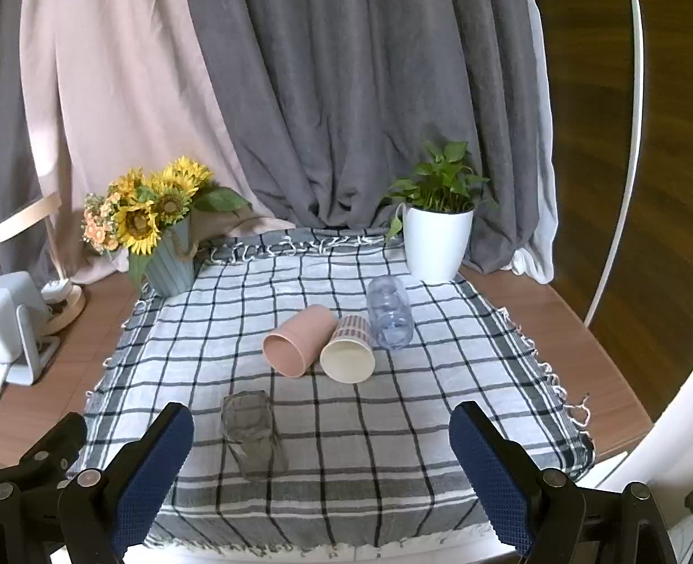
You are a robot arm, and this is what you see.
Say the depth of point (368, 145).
24.1 in
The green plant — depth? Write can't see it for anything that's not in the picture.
22.7 in
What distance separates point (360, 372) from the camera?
16.9 in
